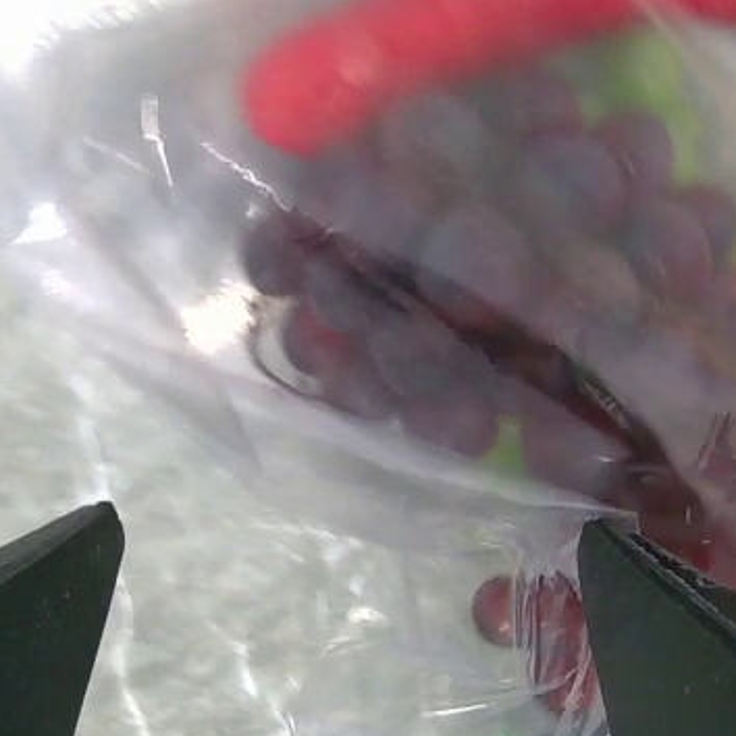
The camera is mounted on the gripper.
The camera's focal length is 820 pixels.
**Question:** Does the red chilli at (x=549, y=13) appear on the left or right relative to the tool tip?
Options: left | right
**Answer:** right

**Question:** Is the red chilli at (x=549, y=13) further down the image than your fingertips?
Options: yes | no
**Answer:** no

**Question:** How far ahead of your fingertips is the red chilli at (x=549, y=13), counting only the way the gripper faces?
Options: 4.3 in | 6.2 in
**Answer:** 4.3 in

